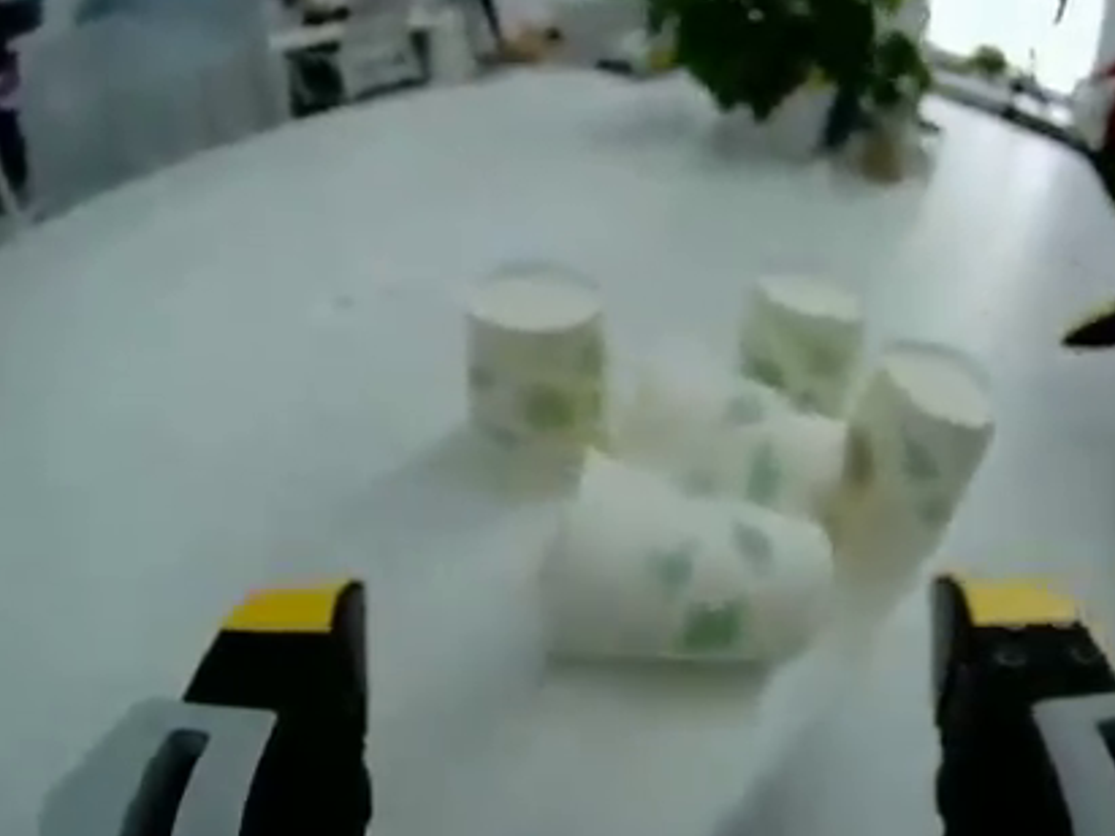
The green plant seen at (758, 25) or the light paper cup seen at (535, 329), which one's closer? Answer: the light paper cup
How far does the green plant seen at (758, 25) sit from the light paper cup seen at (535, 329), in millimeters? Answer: about 553 mm
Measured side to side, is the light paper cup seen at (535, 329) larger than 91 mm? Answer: no
